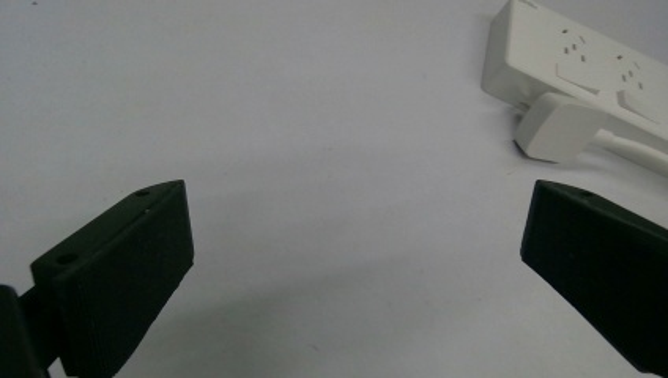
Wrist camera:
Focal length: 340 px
Is the surface at column 216, row 167 in front of the surface at column 583, row 123, as seen from the camera? yes
Is the surface at column 222, row 238 in front of the surface at column 383, row 100, as seen from the camera? yes
Is the surface at column 594, row 189 in front of the surface at column 549, row 207, as seen from the camera? no
Please give distance of the surface at column 549, row 207 from the surface at column 158, row 260. about 9.4 cm
Give the depth of the surface at column 158, row 260 relative to the camera. about 7.5 cm
